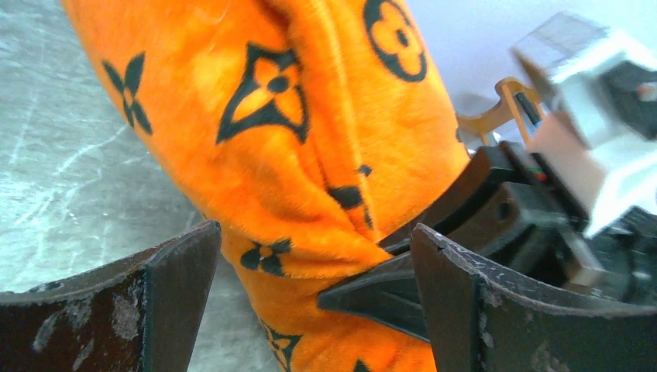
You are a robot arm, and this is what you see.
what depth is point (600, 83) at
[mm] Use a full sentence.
Relative to the camera, point (600, 83) sits at a depth of 111 millimetres.

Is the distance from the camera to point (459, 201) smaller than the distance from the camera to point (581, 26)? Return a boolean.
False

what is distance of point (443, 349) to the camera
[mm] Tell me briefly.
The camera depth at point (443, 349) is 106 millimetres.

